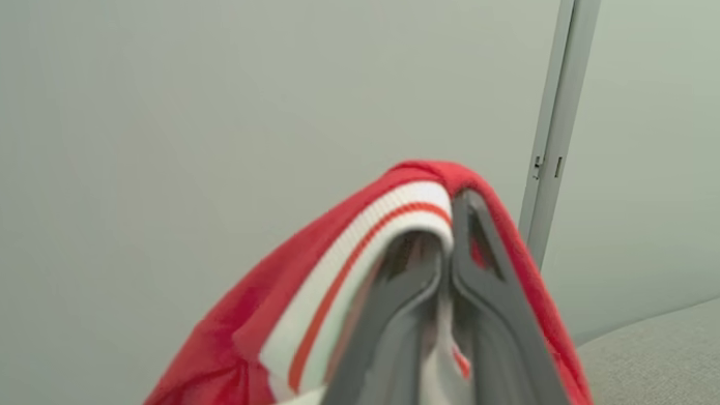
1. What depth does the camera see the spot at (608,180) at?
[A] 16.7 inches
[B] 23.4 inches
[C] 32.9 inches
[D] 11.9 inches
[C]
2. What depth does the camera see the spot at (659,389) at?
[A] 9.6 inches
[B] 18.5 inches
[B]
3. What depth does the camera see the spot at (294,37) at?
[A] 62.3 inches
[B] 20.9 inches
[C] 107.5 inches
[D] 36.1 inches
[B]
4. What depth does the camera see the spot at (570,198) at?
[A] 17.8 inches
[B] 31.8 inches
[B]
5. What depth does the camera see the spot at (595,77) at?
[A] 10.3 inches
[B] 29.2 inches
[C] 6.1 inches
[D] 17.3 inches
[B]
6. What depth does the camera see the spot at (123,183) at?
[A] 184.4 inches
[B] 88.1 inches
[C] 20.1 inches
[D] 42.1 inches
[C]
